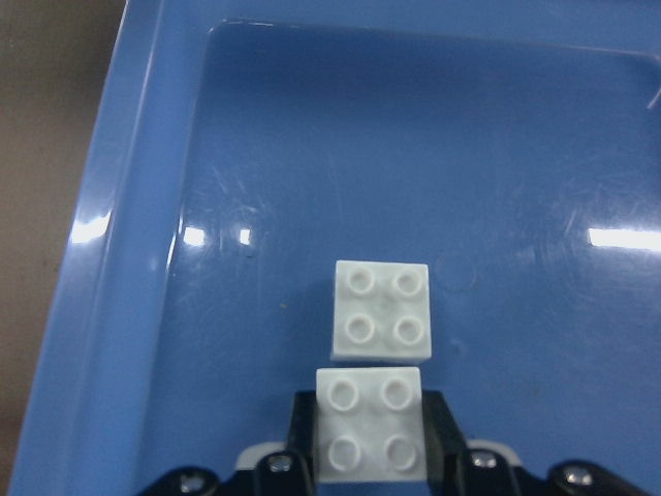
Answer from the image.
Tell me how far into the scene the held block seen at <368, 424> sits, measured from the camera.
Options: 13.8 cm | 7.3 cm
13.8 cm
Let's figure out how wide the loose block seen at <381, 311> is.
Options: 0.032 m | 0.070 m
0.032 m
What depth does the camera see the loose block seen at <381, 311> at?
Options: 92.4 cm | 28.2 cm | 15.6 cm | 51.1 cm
15.6 cm
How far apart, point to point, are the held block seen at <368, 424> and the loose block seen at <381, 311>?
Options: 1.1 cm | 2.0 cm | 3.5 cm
3.5 cm
